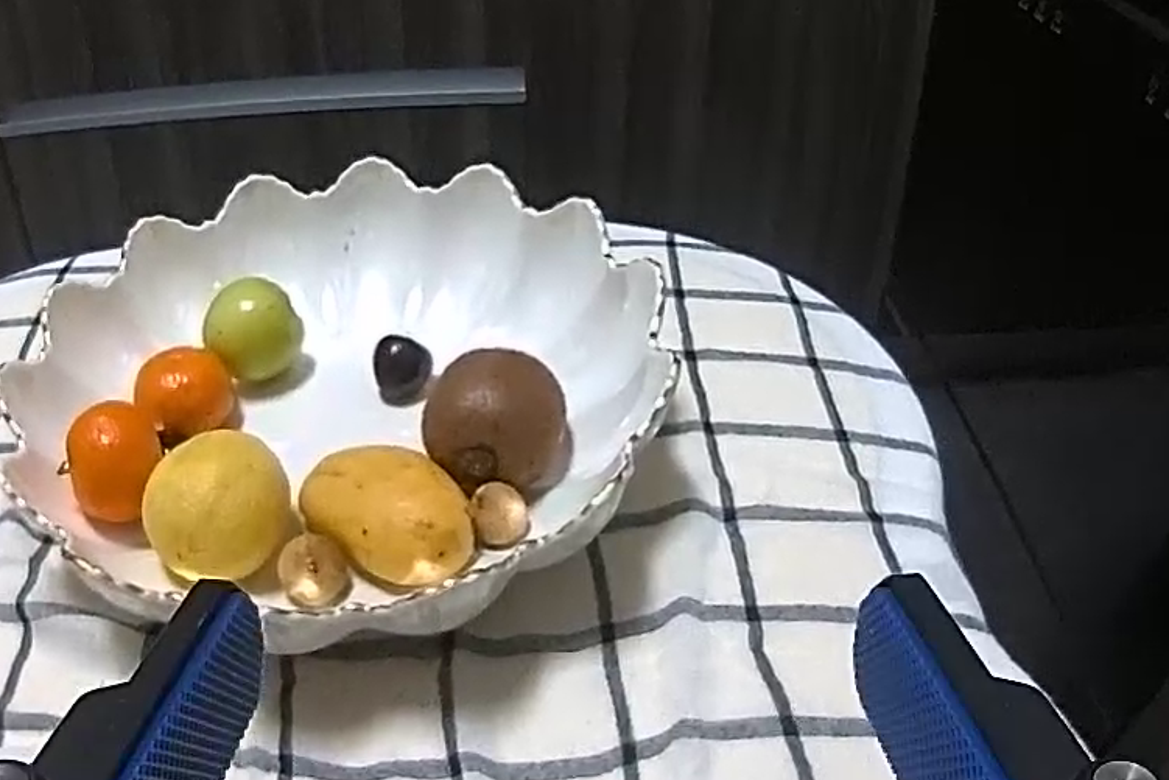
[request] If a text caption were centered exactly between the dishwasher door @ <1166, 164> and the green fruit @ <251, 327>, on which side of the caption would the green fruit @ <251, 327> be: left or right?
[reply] left
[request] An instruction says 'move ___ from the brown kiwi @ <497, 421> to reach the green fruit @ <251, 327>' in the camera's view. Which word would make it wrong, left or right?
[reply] right
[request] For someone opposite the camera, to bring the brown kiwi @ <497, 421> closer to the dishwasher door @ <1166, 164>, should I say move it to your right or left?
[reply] left
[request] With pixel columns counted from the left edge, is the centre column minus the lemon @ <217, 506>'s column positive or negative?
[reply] positive
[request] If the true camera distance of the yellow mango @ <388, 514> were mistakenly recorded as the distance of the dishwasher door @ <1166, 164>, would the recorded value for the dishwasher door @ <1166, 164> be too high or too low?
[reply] too low
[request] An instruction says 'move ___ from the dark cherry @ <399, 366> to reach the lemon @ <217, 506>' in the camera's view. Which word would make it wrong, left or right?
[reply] right
